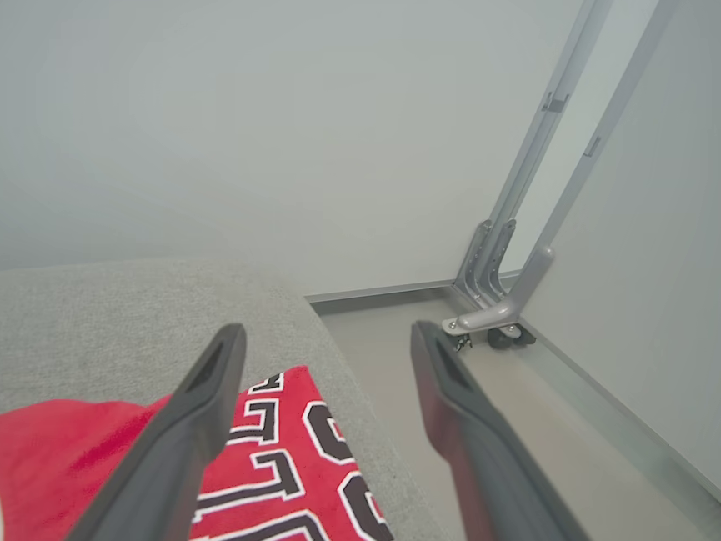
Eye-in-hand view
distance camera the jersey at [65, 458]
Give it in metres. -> Roughly 0.152 metres from the viewpoint.
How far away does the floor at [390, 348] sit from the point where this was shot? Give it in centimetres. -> Around 79.4 centimetres.
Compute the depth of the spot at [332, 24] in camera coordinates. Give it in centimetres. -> About 56.1 centimetres.
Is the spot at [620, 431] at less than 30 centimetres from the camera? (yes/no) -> No.
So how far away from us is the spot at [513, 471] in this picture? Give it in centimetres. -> Maybe 6.7 centimetres.
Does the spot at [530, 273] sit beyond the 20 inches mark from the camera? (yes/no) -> Yes.
